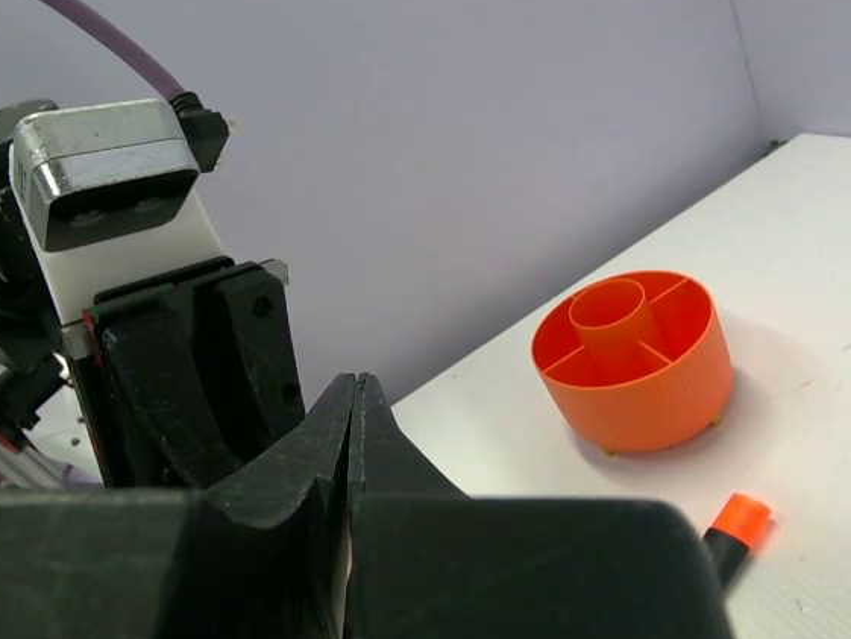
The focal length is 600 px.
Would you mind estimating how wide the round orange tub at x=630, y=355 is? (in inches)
about 5.4 in
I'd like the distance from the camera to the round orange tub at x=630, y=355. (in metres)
about 0.476 m
